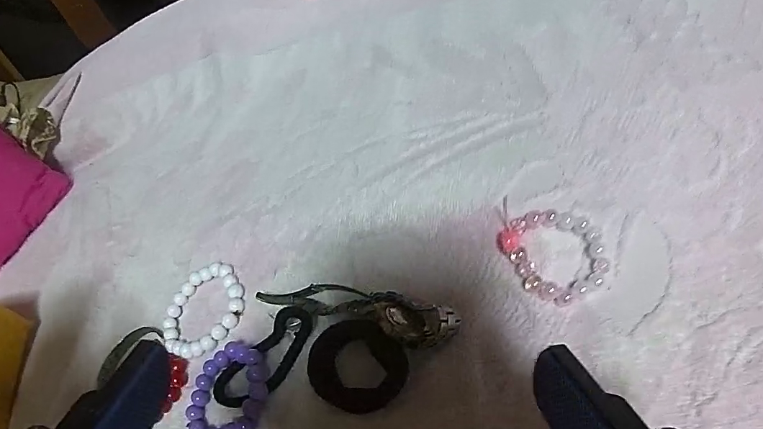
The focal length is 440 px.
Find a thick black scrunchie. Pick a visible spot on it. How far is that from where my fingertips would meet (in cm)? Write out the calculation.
Where the fingertips would meet: at (351, 338), depth ~ 12.9 cm
Thick black scrunchie: at (386, 350), depth ~ 18.9 cm
Forward = object depth - fingertip depth = 18.9 - 12.9 = 6.0 cm
Right of the fingertips ~ 1.6 cm
Down from the fingertips ~ 2.2 cm
Distance = sqrt(forward**2 + right**2 + down**2) = sqrt(6.0**2 + 1.6**2 + 2.2**2) = 6.6 cm
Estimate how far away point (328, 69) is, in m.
0.39
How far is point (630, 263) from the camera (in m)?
0.17
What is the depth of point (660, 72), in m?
0.22
